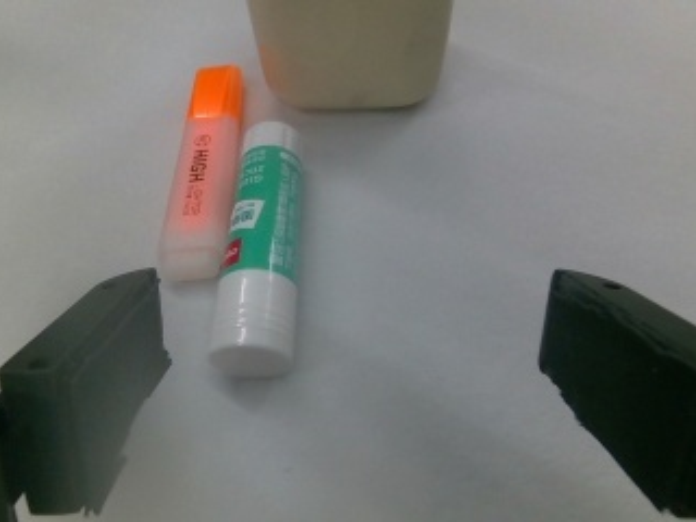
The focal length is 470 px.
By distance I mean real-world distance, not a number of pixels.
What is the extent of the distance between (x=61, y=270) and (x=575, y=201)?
0.658 feet

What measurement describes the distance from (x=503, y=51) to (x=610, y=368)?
0.205 metres

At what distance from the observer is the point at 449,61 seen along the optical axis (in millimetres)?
240

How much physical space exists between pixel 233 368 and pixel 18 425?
8.2 centimetres

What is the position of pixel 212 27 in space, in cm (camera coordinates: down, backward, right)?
(-13.9, -27.4, -8.1)

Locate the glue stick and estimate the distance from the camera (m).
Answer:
(264,246), 0.150 m

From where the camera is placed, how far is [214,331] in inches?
5.39

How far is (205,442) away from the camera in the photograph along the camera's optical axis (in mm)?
140

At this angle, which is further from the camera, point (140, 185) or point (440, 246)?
point (140, 185)

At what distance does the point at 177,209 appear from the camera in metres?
0.175

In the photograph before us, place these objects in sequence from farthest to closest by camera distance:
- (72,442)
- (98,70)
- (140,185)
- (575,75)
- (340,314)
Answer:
(98,70)
(575,75)
(140,185)
(340,314)
(72,442)

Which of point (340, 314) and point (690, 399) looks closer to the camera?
point (690, 399)

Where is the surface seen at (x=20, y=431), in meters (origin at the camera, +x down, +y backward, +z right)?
(0.023, -0.061, -0.045)

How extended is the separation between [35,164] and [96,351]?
19.5 centimetres

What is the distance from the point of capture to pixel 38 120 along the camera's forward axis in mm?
234

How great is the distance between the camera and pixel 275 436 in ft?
0.460

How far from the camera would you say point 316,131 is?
8.49 inches

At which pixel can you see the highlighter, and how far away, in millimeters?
(203, 172), 185 millimeters

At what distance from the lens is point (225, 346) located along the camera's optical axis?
0.434 feet
